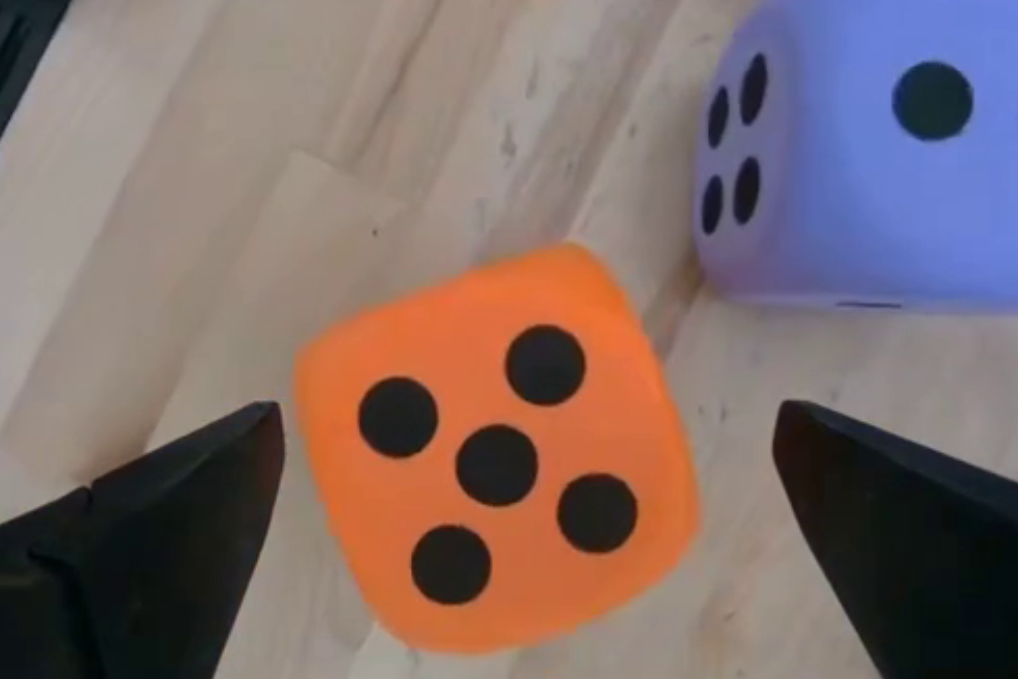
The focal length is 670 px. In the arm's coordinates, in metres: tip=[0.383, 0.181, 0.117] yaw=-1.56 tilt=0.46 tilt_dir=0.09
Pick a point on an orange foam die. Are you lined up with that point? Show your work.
Orange foam die: at (497, 449)
Spot straight below the gripper: (521, 420)
Gap right in the picture: about -0.004 m
Gap up in the picture: about -0.007 m
Picture right, in the arm's axes = (cos(yaw), sin(yaw)) = (cos(-1.56), sin(-1.56)) = (0.011, -1.000)
Picture up, in the arm's axes = (-sin(yaw), cos(yaw)) = (1.000, 0.011)
Move = gap right * picture right + gap up * picture up = -0.004 * (0.011, -1.000) + (-0.007) * (1.000, 0.011) = (-0.007, 0.004) m
Goal = tip + move = (0.383, 0.181) + (-0.007, 0.004) = (0.376, 0.185) m
Distance to move = sqrt((-0.007)^2 + 0.004^2) = 0.008 m
Lined up (within 0.02 m)? 0.008 < 0.02, so yes
